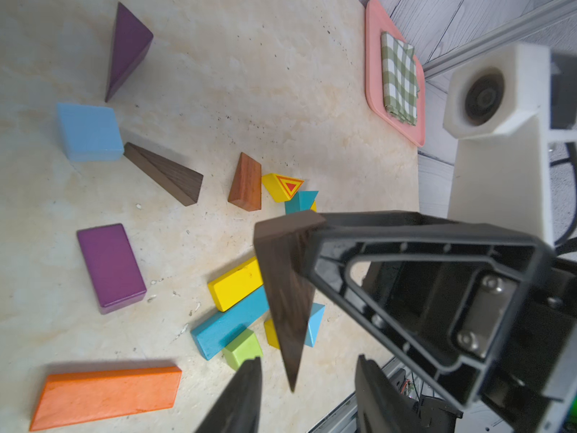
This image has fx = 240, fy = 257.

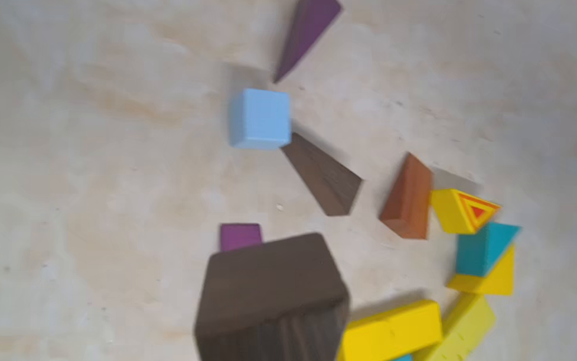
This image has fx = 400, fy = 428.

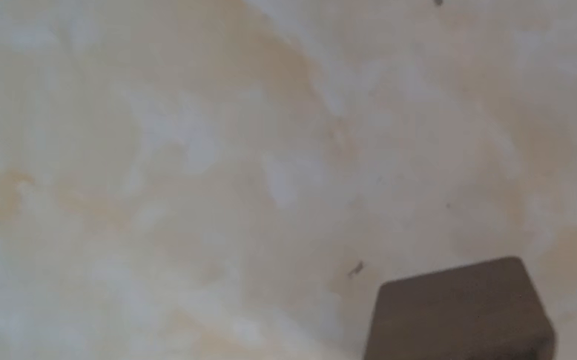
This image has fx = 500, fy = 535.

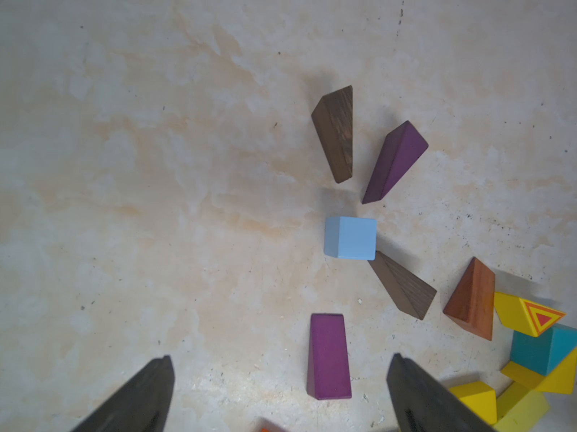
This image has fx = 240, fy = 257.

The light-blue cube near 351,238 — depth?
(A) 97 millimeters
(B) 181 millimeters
(B)
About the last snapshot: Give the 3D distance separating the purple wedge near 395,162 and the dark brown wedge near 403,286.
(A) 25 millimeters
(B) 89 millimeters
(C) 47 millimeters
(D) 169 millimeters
(B)
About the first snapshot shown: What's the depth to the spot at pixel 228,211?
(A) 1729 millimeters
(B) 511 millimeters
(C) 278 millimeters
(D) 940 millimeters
(C)
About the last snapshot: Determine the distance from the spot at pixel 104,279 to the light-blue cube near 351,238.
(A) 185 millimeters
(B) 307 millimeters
(A)
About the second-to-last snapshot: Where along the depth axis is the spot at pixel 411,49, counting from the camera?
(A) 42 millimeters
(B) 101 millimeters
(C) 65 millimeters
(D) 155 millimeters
(B)
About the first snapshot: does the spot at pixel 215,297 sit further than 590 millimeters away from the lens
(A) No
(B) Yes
(A)
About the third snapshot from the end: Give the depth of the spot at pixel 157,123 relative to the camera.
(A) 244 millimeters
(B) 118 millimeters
(A)
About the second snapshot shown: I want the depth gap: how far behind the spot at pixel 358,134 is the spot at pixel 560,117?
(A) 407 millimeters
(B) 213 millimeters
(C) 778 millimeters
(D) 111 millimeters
(D)
